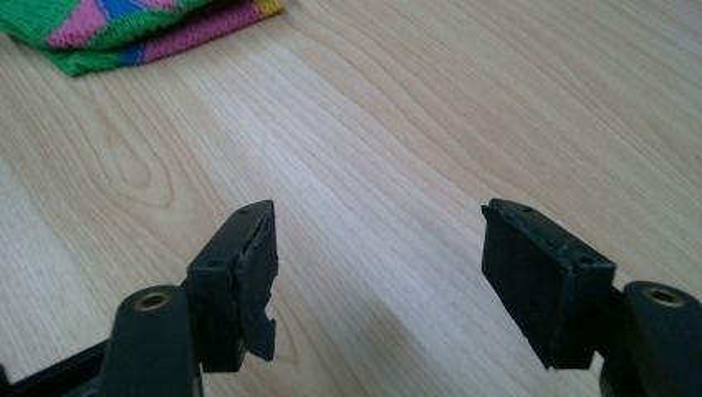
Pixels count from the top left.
<question>For the point at (101, 186) and the point at (581, 63), whose distance to the camera is larger? Answer in a sentence.</question>
<answer>The point at (581, 63) sits farther back.</answer>
<question>Depth to the point at (120, 229), please. Answer in a sentence.</question>
<answer>The depth is 5.5 inches.</answer>
<question>What's the range from the camera to the point at (38, 348)? Answer in a sentence.</question>
<answer>That's 4.6 inches.</answer>
<question>What depth would a depth sensor at the camera report for the point at (340, 323)? Tell me briefly.</question>
<answer>5.4 inches or so.</answer>
<question>distance from the point at (340, 323) to the point at (120, 229)? Tell me briefly.</question>
<answer>Looks like 3.7 inches.</answer>
<question>Which has the larger distance to the camera, the point at (641, 38) or the point at (408, 76)? Answer in a sentence.</question>
<answer>It would be the point at (641, 38).</answer>
